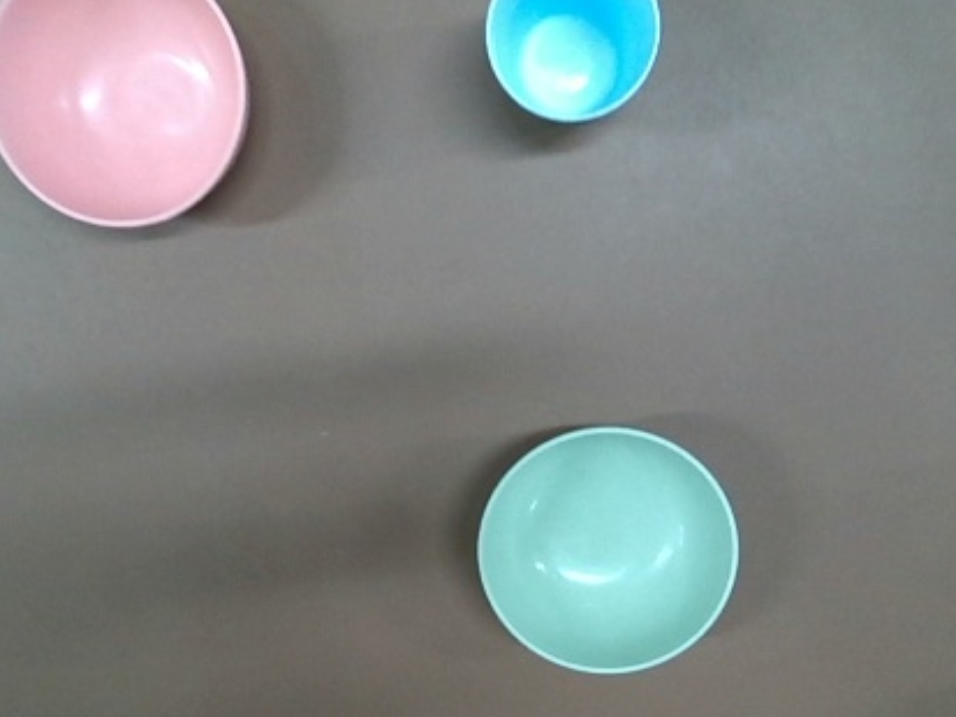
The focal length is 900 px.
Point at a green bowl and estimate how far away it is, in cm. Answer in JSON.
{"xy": [607, 549], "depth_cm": 51.7}
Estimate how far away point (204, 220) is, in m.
0.503
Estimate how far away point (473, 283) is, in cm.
49.9
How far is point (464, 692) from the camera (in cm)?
54.3
